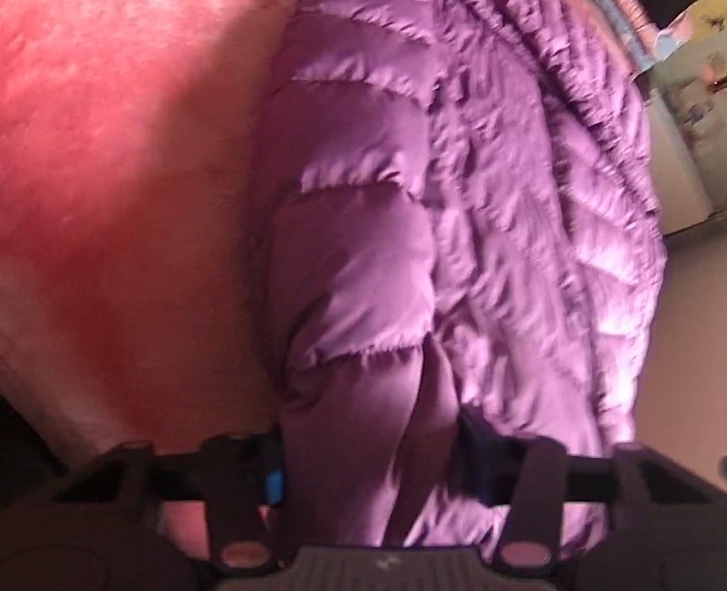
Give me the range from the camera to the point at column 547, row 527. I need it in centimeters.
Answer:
6.5 centimeters
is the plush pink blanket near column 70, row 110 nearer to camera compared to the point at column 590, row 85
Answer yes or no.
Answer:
yes
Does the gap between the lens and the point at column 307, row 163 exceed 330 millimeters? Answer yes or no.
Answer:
no
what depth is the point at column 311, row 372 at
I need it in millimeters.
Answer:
133 millimeters
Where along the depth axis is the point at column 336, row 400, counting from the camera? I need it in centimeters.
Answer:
12.7 centimeters
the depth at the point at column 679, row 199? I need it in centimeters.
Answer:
138.1 centimeters
